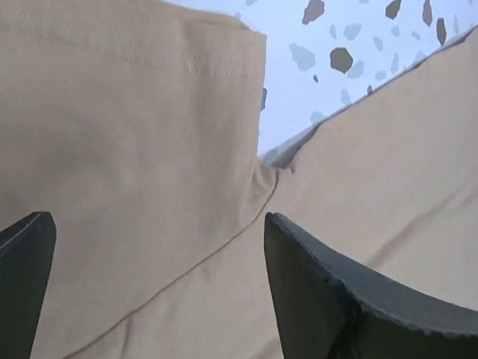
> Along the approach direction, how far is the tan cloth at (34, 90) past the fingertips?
6.2 cm
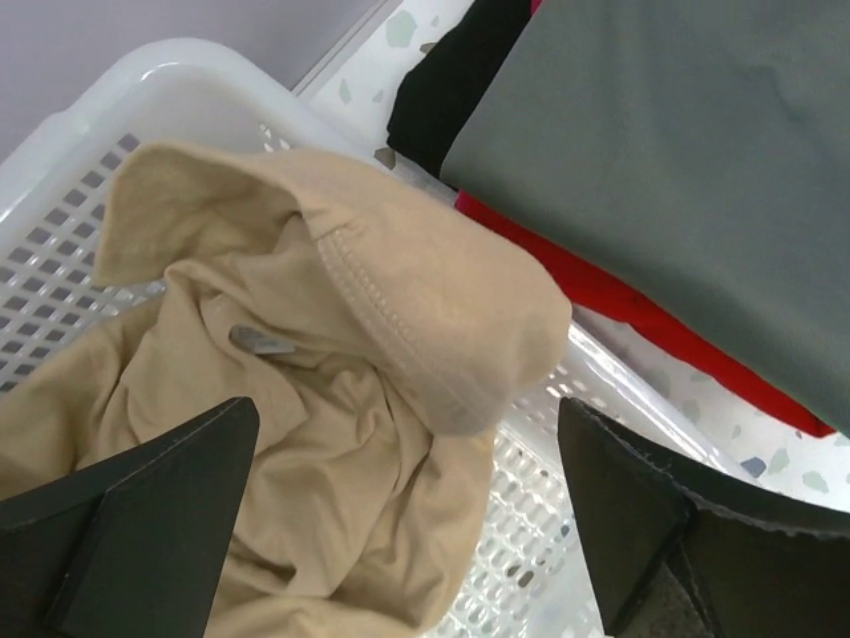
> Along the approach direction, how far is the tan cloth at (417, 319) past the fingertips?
2.1 cm
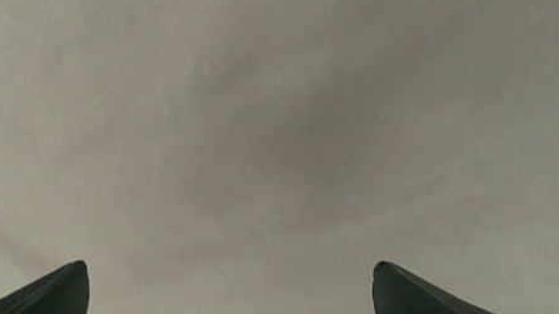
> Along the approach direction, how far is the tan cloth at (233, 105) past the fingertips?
8.9 cm
